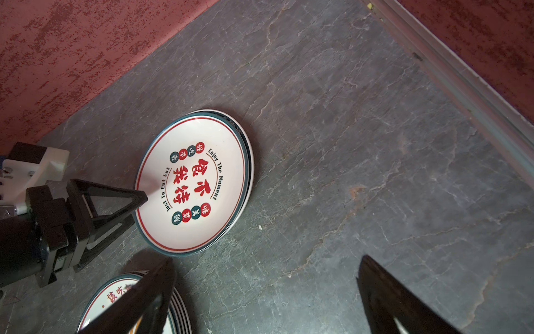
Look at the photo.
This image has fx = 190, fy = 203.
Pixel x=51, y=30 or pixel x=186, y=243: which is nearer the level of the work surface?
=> pixel x=186, y=243
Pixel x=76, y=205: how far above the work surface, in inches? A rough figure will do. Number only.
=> 5
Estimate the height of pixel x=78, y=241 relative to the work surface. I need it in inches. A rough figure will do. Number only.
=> 5
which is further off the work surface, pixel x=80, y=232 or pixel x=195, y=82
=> pixel x=80, y=232
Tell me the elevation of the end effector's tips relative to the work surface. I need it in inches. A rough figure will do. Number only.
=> 6
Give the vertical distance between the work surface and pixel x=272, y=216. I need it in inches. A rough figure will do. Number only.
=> 0
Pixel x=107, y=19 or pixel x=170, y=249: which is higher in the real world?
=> pixel x=107, y=19
